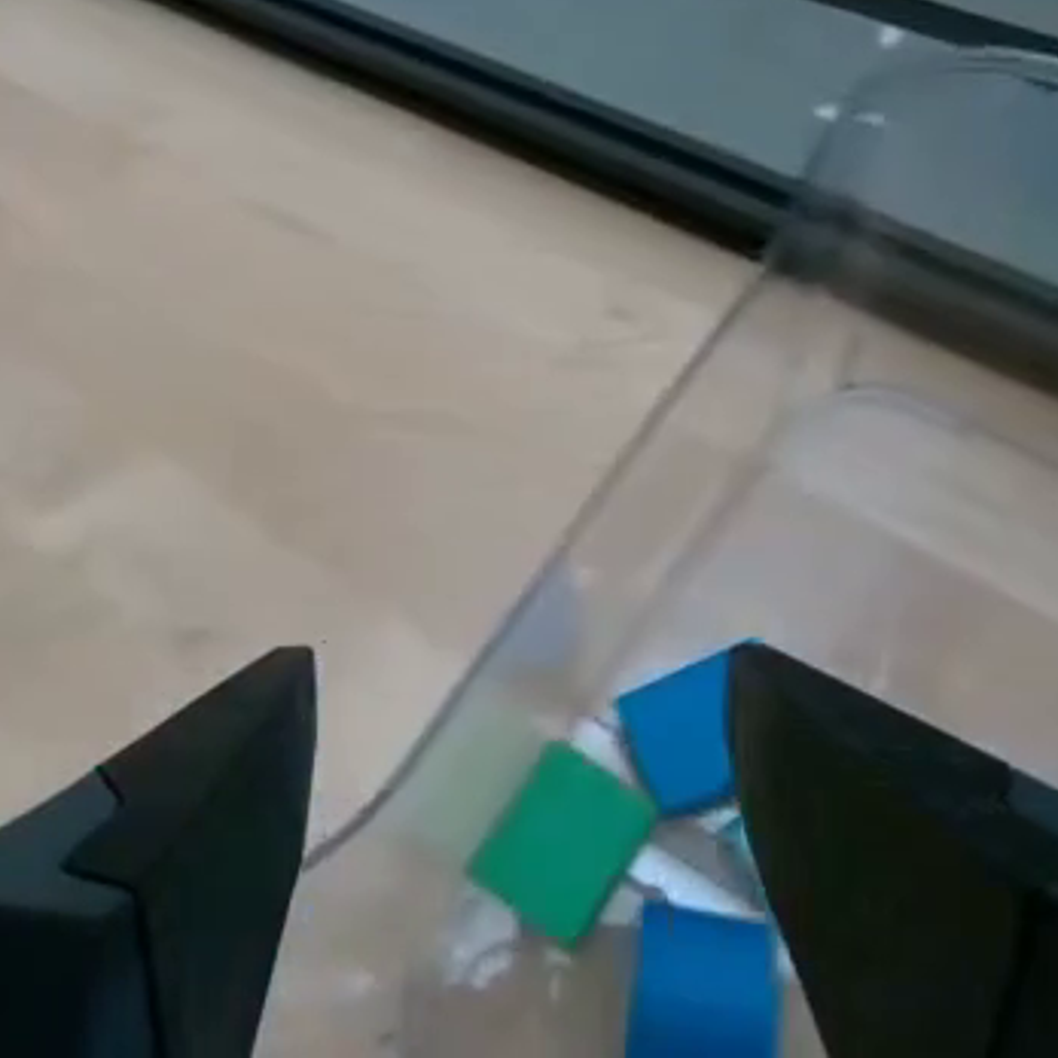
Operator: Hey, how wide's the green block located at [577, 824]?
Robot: 0.029 meters
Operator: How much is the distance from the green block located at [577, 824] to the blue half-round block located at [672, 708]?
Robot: 0.036 meters
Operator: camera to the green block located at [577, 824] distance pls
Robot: 0.228 meters
